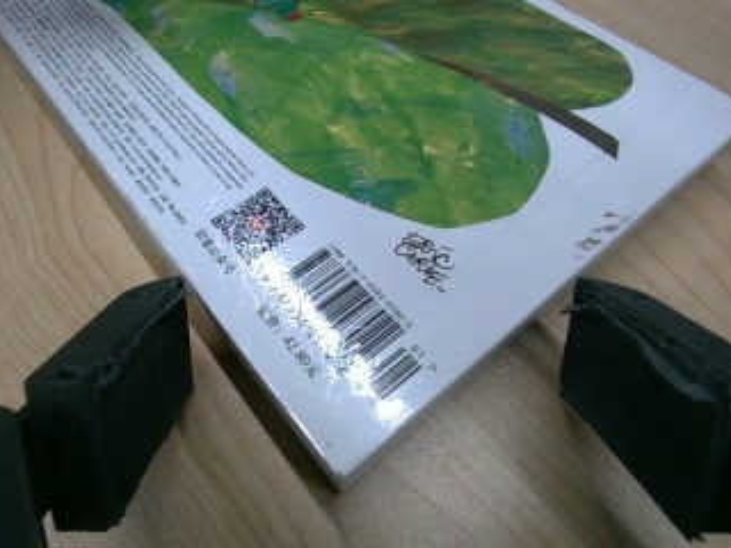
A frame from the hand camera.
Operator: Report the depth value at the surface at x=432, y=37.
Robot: The depth is 130 mm.
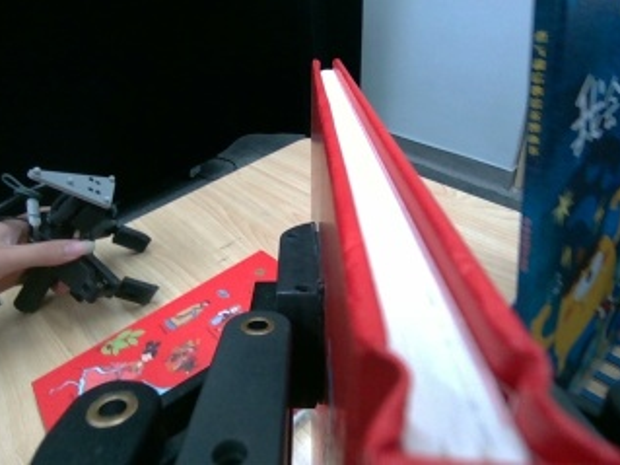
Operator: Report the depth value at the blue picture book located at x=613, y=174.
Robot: The depth is 229 mm.
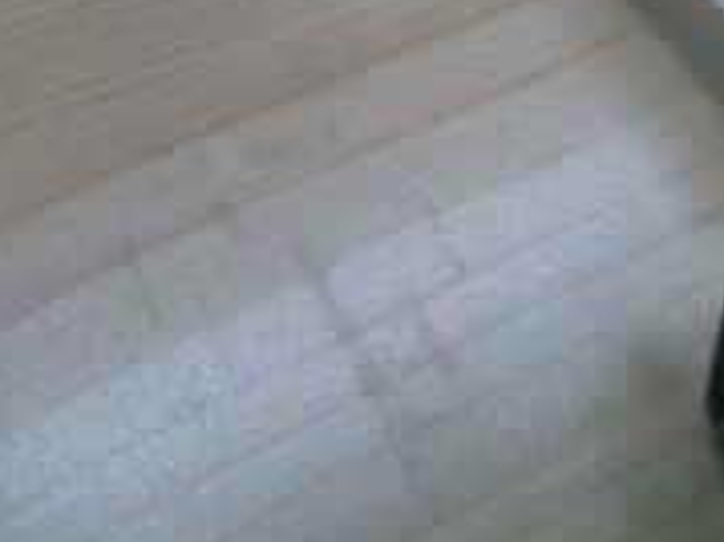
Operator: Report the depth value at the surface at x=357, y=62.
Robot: The depth is 117 mm.
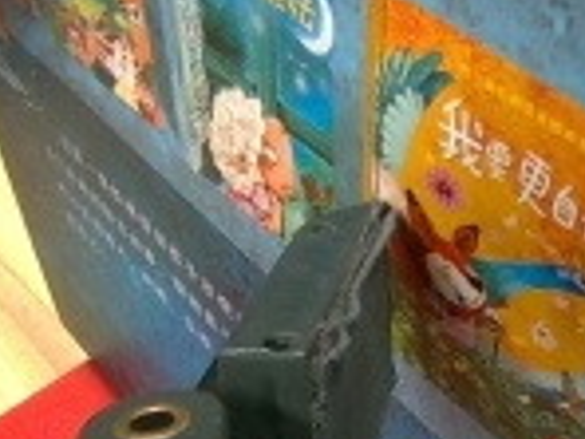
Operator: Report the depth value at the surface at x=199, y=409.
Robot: The depth is 71 mm.
